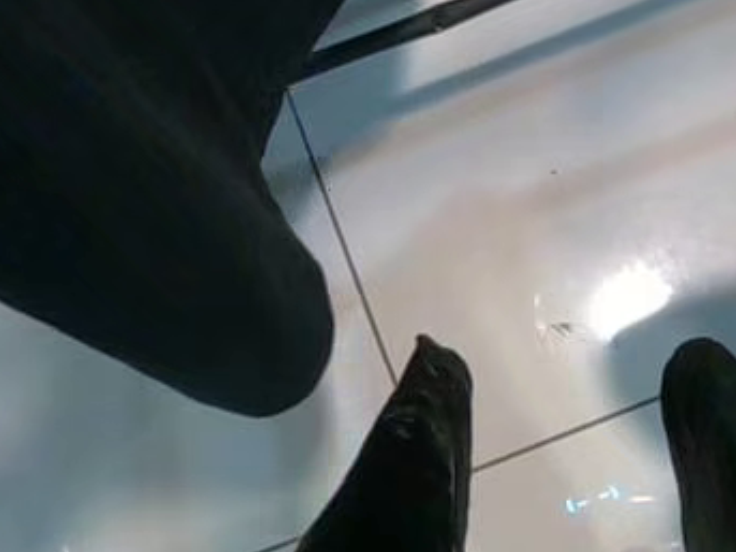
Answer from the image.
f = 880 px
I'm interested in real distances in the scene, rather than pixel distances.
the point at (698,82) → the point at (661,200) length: 10.3 centimetres
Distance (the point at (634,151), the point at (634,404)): 20.1 centimetres
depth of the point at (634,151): 67.1 centimetres
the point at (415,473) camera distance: 7.7 centimetres
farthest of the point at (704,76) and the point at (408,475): the point at (704,76)
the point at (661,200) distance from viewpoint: 65.9 centimetres
